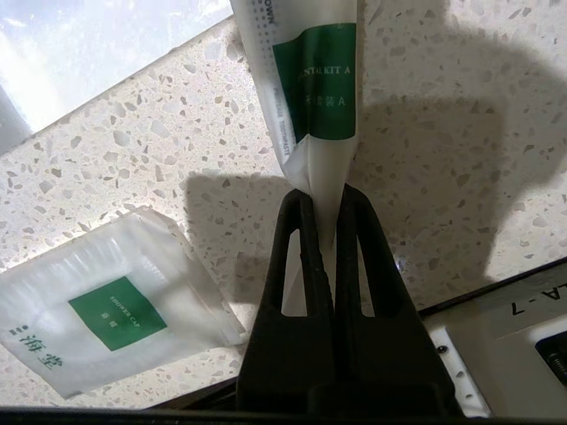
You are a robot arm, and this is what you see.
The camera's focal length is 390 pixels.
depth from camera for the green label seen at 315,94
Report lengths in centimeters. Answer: 10.7 cm
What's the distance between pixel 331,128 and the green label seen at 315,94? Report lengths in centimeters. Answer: 1.0 cm
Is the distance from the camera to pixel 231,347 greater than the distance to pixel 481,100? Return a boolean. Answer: True
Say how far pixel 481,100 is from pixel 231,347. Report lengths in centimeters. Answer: 13.9 cm
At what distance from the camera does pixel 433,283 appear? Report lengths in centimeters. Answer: 15.5 cm
